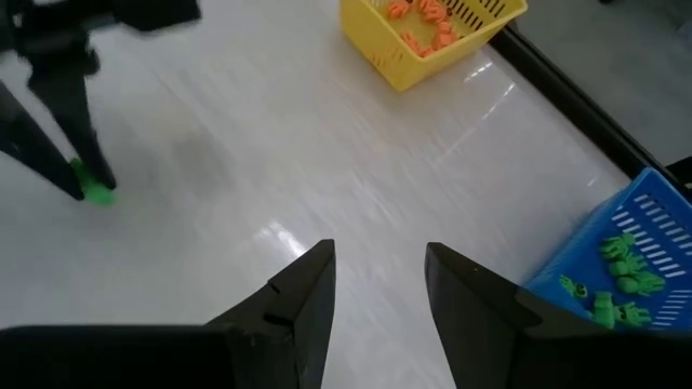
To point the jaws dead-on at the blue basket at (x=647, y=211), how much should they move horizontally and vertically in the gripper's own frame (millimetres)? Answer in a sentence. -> In the gripper's own frame, pointing the fingers straight at the blue basket at (x=647, y=211) calls for a shift of 243 millimetres right and 60 millimetres down.
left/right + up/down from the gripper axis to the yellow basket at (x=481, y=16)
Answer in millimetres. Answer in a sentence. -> Aligning the claw with the yellow basket at (x=481, y=16) in the gripper's frame takes 127 millimetres right and 103 millimetres up.
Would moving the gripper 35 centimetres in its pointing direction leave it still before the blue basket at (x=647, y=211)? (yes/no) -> no
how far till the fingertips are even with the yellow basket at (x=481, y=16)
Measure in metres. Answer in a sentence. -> The along-axis distance from the fingertips to the yellow basket at (x=481, y=16) works out to 0.307 metres.
